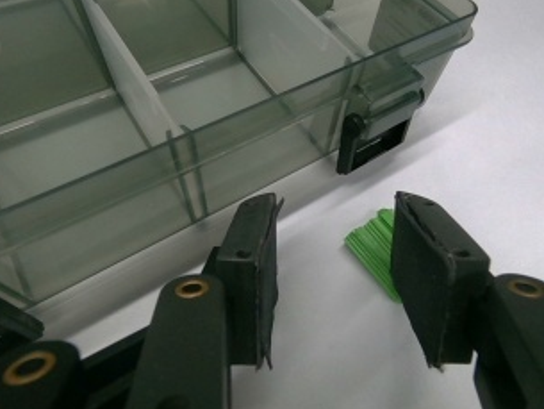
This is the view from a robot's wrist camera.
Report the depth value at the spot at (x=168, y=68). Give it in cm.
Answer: Close to 14.7 cm.
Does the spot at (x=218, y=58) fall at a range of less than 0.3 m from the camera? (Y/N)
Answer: Y.
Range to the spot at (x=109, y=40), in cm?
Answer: Close to 9.9 cm.
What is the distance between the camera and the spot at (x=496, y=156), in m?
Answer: 0.137 m or so.
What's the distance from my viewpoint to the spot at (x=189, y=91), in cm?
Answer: Roughly 14.3 cm from the viewpoint.
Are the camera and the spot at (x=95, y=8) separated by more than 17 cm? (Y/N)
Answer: N.
